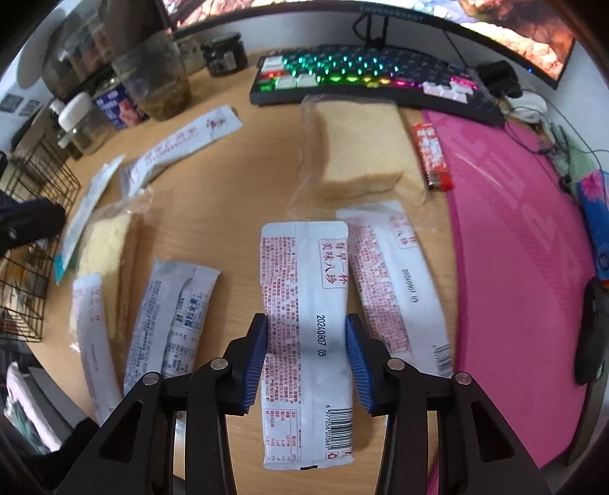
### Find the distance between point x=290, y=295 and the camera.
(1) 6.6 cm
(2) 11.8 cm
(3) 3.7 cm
(2) 11.8 cm

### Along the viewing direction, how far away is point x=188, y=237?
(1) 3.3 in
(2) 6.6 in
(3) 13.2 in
(2) 6.6 in

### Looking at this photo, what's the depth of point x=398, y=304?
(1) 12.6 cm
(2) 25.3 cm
(1) 12.6 cm

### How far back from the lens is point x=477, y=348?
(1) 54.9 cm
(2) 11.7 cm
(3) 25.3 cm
(2) 11.7 cm

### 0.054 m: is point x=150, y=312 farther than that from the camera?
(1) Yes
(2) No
(1) Yes

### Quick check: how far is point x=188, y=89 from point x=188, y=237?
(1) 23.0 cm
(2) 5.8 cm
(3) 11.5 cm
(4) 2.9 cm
(1) 23.0 cm

